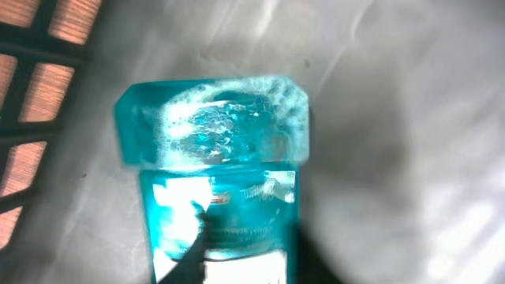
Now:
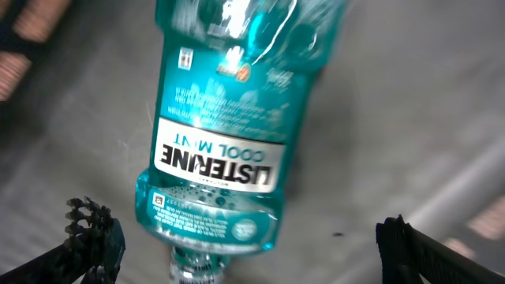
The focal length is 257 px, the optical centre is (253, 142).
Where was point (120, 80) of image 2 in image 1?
[111, 198]
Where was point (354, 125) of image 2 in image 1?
[360, 191]
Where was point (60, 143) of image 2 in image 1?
[70, 265]
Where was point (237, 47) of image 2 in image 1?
[203, 172]
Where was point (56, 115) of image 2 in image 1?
[61, 241]
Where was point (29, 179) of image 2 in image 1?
out of view
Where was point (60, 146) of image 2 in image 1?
[71, 268]
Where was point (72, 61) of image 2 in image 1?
[64, 190]
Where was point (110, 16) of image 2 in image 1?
[88, 142]
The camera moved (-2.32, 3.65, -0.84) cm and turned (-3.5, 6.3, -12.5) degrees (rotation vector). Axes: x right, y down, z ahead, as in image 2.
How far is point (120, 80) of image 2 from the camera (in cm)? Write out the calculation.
Same point in image 1: (111, 198)
Lens distortion: small
Corrected for the turn = (111, 198) rotated by (3.5, -6.3, 12.5) degrees = (65, 148)
Disparity in y = 148 - 80 = 68 px
Pixels from centre = 148 - 142 = 6 px
Depth = (focal length · move down - pixels from centre · move ahead) / disparity = (257 · 3.65 - 6 · (-0.84)) / 68 = (938.05 - (-5.04)) / 68 = 943.09 / 68 = 13.9 cm
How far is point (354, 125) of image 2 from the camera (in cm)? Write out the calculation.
Same point in image 1: (360, 191)
Lens distortion: small
Corrected for the turn = (360, 191) rotated by (3.5, -6.3, 12.5) degrees = (317, 191)
Disparity in y = 191 - 125 = 66 px
Pixels from centre = 191 - 142 = 49 px
Depth = (focal length · move down - pixels from centre · move ahead) / disparity = (257 · 3.65 - 49 · (-0.84)) / 66 = (938.05 - (-41.16)) / 66 = 979.21 / 66 = 14.8 cm
